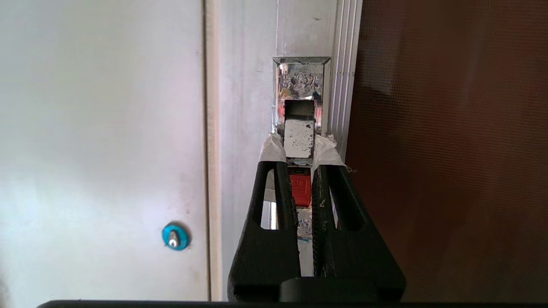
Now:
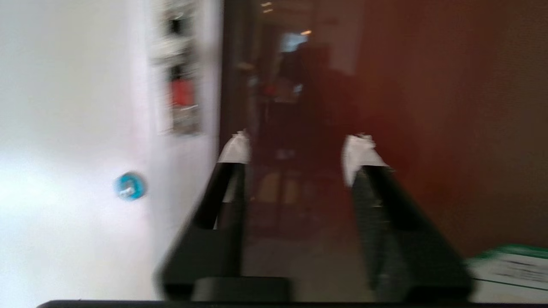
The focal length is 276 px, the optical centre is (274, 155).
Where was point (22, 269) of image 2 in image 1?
out of view
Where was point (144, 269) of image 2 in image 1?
out of view
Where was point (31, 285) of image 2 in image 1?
out of view
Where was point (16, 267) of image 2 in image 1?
out of view
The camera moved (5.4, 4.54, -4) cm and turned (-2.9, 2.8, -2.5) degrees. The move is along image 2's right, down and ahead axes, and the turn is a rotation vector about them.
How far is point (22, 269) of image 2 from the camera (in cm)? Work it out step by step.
In image 1: out of view, so can't triangulate
Estimated depth: about 55.2 cm
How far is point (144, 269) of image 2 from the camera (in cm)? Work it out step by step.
In image 1: out of view, so can't triangulate
Estimated depth: about 50.6 cm
